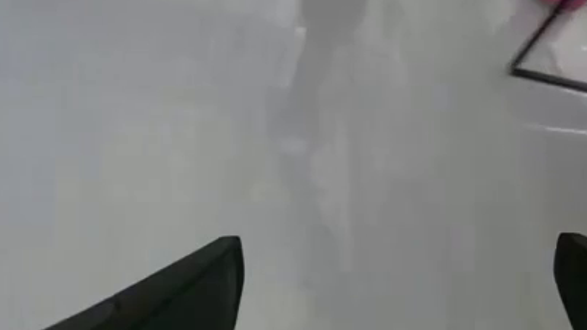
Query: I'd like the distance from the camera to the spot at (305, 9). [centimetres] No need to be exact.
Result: Approx. 43 centimetres.
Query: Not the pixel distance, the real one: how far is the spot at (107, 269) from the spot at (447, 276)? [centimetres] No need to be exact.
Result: Approx. 20 centimetres.
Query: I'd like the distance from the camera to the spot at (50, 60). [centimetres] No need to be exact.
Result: Approx. 34 centimetres.
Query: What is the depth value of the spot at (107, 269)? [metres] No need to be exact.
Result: Approx. 0.26 metres.
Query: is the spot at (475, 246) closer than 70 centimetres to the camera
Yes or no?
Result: Yes.
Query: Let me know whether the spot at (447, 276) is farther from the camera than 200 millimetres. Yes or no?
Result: Yes.
